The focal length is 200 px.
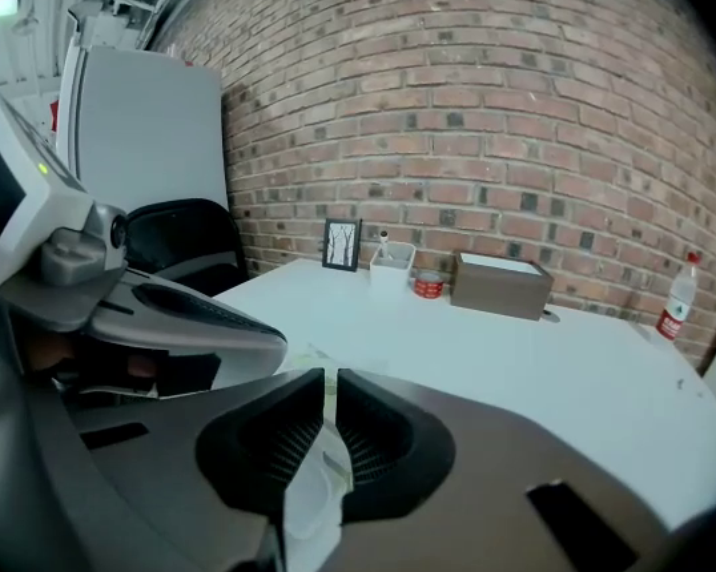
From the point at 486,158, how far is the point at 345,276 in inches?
17.67

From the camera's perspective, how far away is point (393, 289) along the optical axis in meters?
0.452

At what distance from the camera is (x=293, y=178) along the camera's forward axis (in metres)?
0.568

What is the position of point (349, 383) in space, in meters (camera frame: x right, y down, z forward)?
(-0.003, 0.047, 0.091)

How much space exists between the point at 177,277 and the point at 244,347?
624 mm

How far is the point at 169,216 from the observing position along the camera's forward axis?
407 millimetres

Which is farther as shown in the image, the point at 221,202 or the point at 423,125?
the point at 221,202

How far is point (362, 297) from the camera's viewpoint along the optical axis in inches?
17.38

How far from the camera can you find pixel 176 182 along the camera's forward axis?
42.4 centimetres

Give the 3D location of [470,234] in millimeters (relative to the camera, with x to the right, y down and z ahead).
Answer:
(274, -121, 454)

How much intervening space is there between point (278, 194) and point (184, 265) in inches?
15.28

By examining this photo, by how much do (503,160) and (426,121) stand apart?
19.6 centimetres

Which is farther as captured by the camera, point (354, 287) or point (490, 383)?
point (354, 287)

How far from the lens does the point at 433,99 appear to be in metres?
0.352

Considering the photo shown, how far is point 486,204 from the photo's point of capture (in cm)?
41.2

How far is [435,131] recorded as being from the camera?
38.5 cm

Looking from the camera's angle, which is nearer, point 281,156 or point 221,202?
point 281,156
